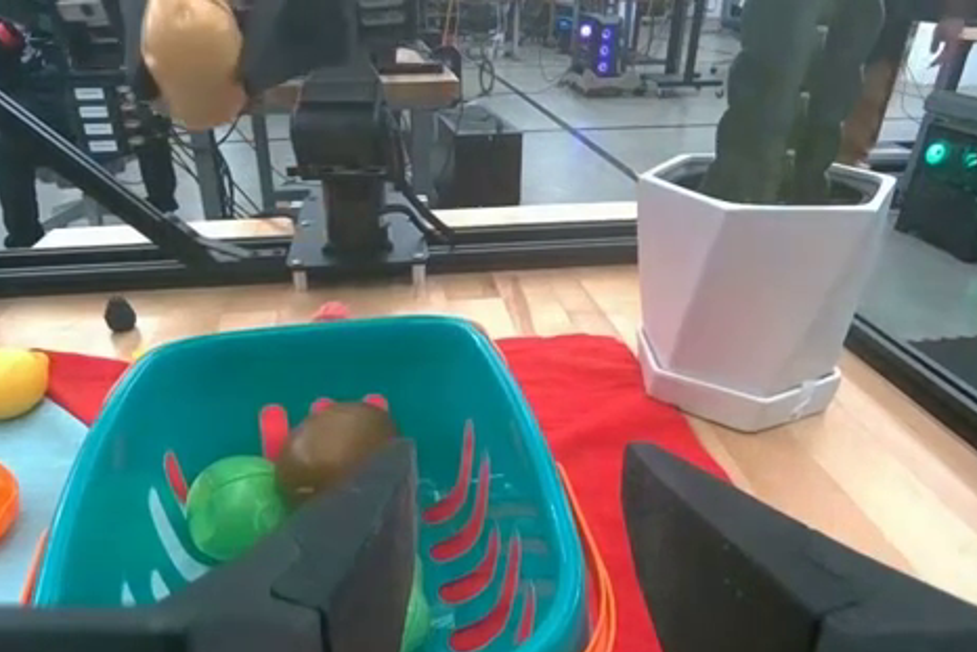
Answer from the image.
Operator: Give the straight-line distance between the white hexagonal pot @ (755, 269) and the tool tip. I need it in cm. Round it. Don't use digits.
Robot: thirty-one centimetres
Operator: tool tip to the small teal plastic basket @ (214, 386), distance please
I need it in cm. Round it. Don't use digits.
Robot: twenty-seven centimetres
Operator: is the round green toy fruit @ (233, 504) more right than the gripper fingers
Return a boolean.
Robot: false
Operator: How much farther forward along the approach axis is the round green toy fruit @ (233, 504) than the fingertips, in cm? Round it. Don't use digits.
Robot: seventeen centimetres
